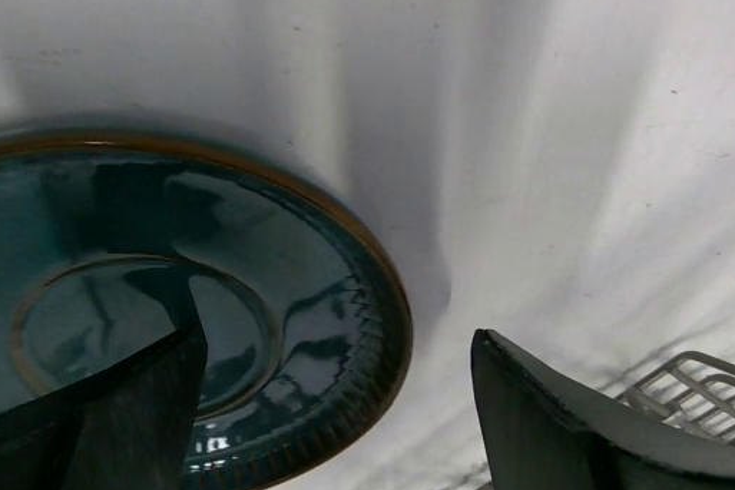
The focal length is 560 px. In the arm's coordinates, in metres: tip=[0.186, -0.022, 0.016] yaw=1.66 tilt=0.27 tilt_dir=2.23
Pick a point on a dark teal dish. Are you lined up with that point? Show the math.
Dark teal dish: pixel (59, 251)
Where the gripper would land: (329, 312)
Gap right in the picture ~ -0.060 m
Gap up in the picture ~ 0.033 m
Picture right, in the arm's axes = (cos(yaw), sin(yaw)) = (cos(1.66), sin(1.66)) = (-0.089, 0.996)
Picture up, in the arm's axes = (-sin(yaw), cos(yaw)) = (-0.996, -0.089)
Move = gap right * picture right + gap up * picture up = -0.060 * (-0.089, 0.996) + 0.033 * (-0.996, -0.089) = (-0.028, -0.063) m
Target = tip + move = (0.186, -0.022) + (-0.028, -0.063) = (0.158, -0.085) m
Length of the move = sqrt((-0.028)**2 + (-0.063)**2) = 0.069 m
Lined up (within 0.02 m)? 0.069 >= 0.02, so no
